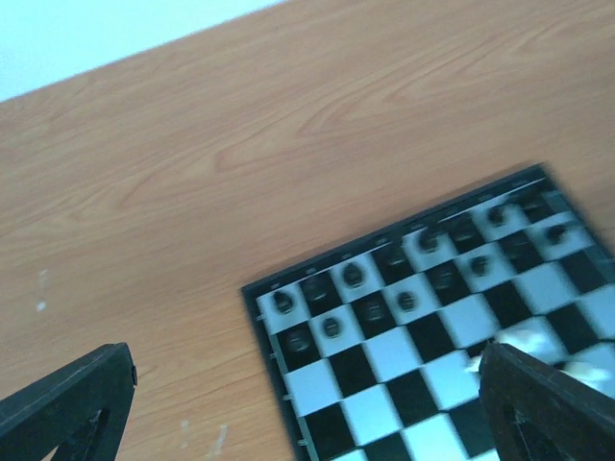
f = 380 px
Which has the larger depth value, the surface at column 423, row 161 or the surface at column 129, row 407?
the surface at column 423, row 161

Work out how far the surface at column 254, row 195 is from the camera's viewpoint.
about 36.3 centimetres

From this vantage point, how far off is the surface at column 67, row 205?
about 39.0 centimetres

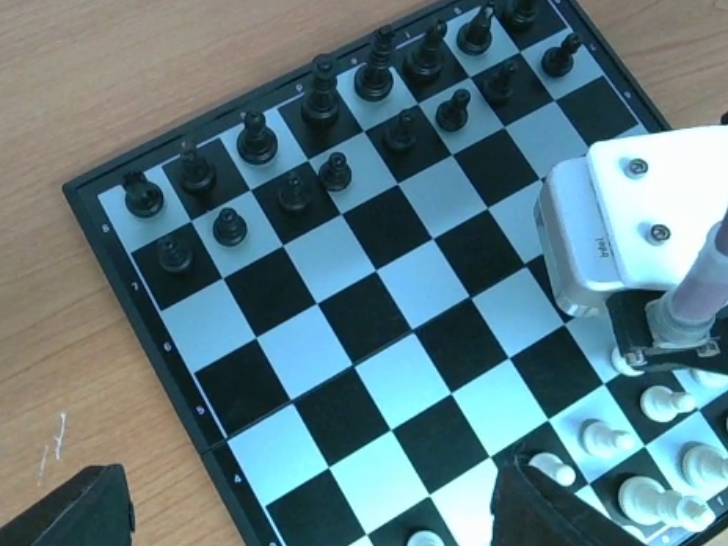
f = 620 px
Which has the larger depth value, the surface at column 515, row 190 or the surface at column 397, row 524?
the surface at column 515, row 190

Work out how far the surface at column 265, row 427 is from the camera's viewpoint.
about 26.3 centimetres

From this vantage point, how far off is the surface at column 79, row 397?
about 27.0 centimetres

